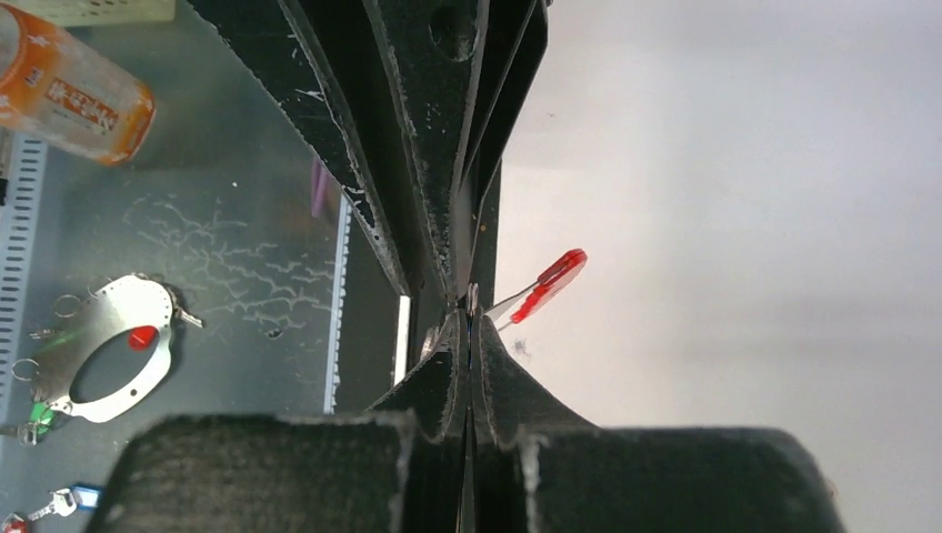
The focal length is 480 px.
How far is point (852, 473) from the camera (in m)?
0.457
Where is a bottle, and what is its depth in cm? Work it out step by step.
Position in the image: (73, 100)
Edge pixels: (43, 139), (84, 45)
Size in pixels = √((84 - 43)² + (139 - 45)²) = 103 px
Actual size ≈ 9.1 cm
Depth = focal length × actual size / size in pixels = 480 × 9.1 / 103 = 42.4 cm
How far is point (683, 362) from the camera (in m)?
0.475
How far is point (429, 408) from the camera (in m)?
0.077
